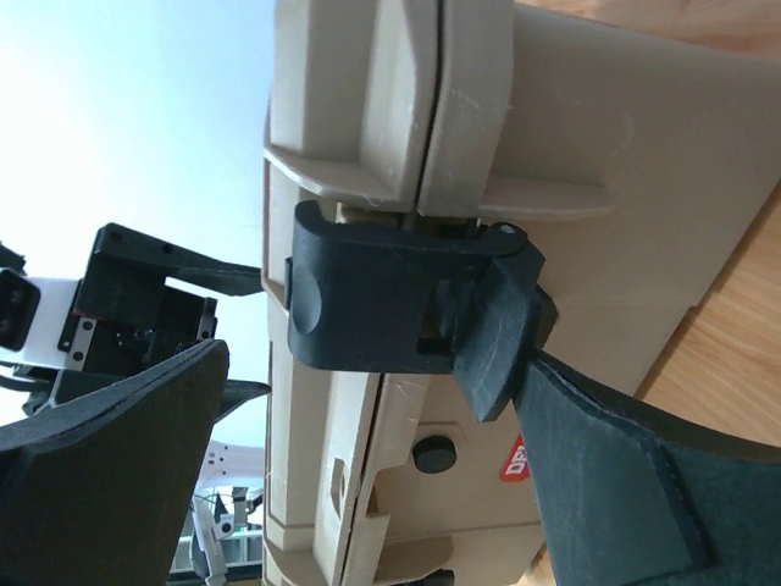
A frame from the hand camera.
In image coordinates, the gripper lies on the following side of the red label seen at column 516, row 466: left.
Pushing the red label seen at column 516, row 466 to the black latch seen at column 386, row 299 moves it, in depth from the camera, closer
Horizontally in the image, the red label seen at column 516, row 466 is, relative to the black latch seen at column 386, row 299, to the right.
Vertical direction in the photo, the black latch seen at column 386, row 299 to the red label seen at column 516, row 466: down.
